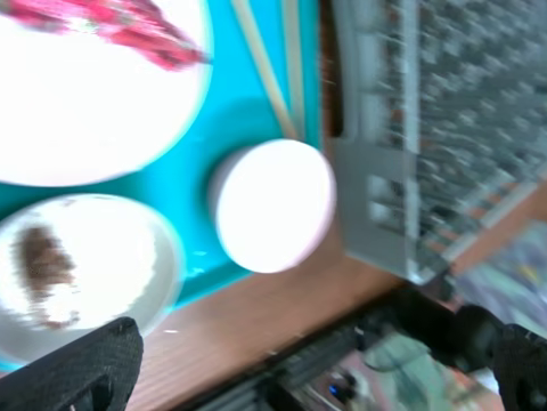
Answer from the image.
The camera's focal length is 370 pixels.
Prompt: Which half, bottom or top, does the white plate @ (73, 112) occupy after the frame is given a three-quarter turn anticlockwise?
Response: top

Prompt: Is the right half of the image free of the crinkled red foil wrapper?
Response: yes

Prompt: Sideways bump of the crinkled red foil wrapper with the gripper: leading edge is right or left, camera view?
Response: left

